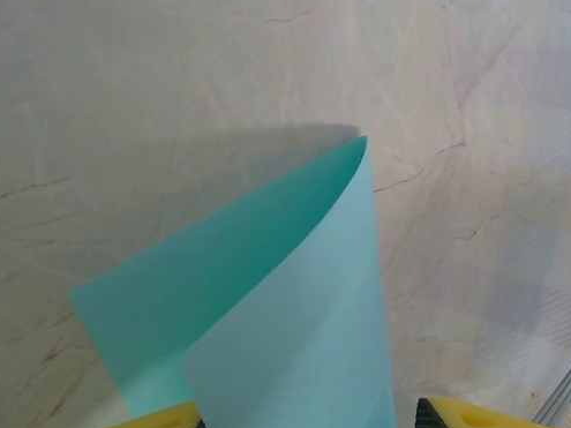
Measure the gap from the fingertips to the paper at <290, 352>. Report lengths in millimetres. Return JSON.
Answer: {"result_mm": 33}
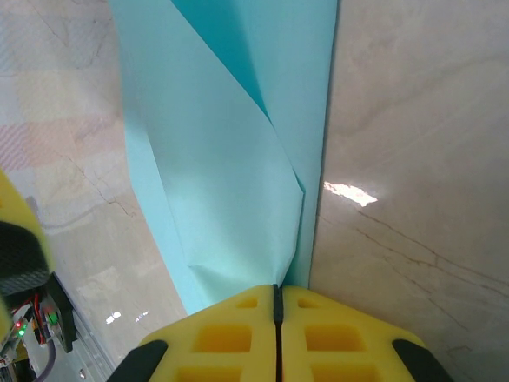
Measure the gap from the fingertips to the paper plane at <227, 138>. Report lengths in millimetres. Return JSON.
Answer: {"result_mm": 47}
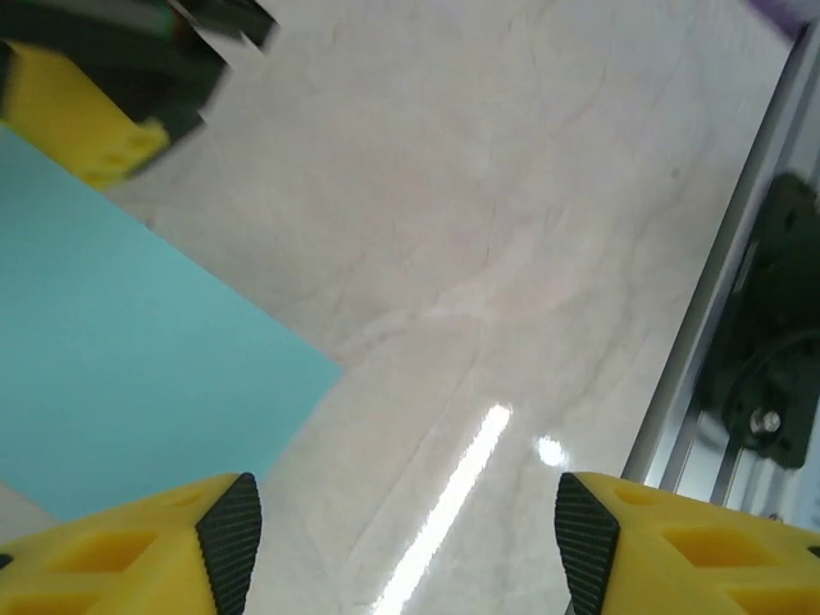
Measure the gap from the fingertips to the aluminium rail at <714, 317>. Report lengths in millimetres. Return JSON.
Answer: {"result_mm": 272}
